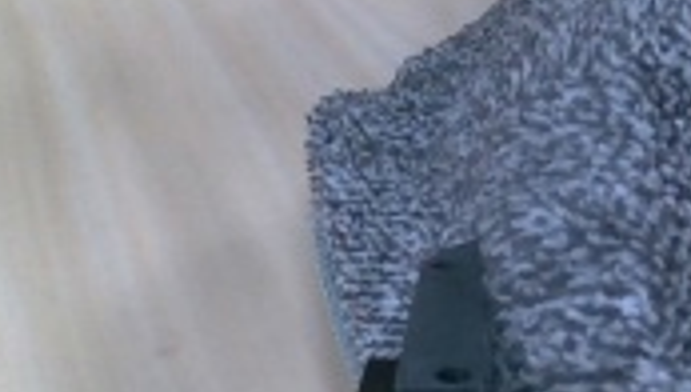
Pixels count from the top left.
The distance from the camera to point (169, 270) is 0.201 m.
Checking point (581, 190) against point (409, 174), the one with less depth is point (581, 190).
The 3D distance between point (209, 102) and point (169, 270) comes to 0.050 m.
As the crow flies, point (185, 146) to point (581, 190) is 0.152 m.
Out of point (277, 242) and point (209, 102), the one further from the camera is point (209, 102).
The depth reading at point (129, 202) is 0.218 m.
